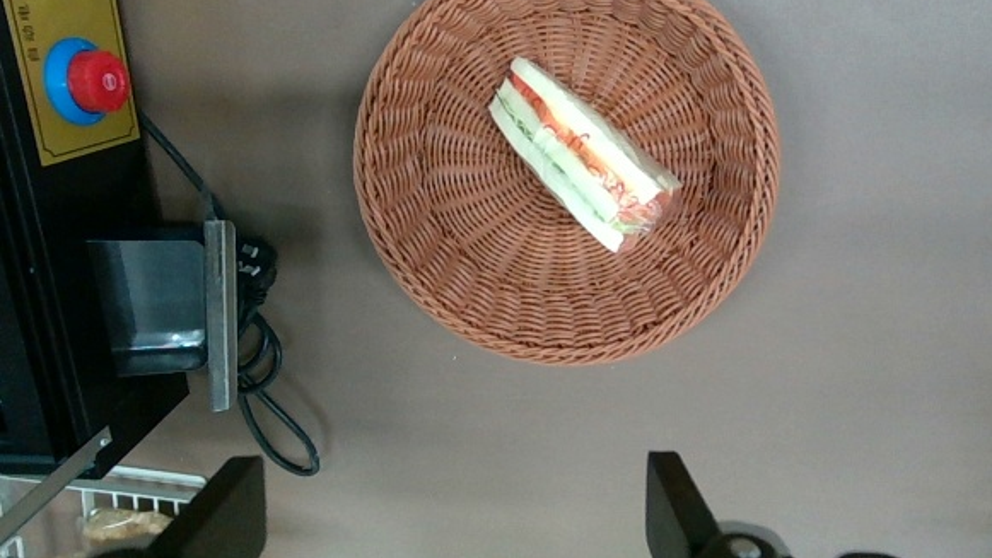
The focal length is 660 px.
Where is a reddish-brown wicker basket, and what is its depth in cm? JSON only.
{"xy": [468, 232], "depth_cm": 51.7}
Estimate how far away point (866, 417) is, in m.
0.56
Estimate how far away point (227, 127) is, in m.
0.52
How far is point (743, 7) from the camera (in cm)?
47.0
